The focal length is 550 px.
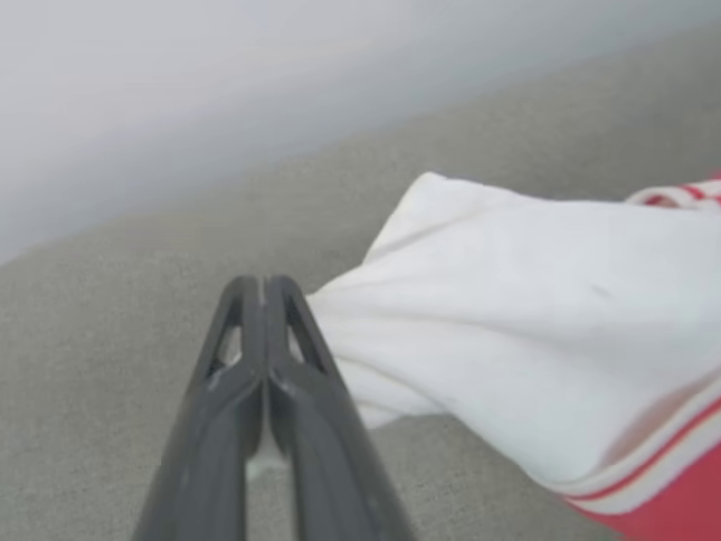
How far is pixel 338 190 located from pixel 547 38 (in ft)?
0.884

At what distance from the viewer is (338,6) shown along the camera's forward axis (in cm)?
41.2

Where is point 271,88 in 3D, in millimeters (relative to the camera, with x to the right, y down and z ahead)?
(-77, -158, 462)

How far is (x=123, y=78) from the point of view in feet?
1.321

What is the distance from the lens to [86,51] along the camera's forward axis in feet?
1.223

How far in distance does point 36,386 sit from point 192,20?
28.0 centimetres

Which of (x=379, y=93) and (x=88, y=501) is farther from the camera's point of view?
(x=379, y=93)

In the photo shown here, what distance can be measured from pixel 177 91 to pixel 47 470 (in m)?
0.295

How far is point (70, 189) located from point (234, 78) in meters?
0.194

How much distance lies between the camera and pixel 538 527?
0.948 ft

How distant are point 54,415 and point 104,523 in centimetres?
7.5

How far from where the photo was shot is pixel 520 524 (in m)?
0.290

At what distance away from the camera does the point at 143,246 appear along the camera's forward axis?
0.378 m

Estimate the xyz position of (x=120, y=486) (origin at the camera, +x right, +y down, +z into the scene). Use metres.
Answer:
(-0.134, 0.122, 0.304)

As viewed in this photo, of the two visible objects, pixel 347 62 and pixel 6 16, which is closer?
pixel 6 16

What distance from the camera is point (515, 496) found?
0.968 ft

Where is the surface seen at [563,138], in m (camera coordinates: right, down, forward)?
(0.142, -0.094, 0.408)

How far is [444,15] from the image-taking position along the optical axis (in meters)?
0.454

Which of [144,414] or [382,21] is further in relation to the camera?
[382,21]

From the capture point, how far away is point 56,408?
328 mm

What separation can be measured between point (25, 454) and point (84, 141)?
260mm
